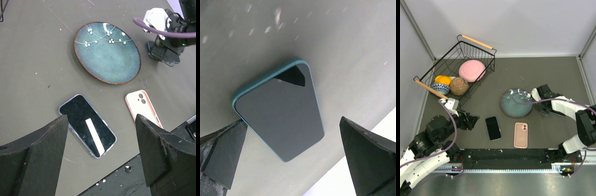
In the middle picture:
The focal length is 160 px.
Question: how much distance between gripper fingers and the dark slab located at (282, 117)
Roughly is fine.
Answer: 2 cm from the fingertips.

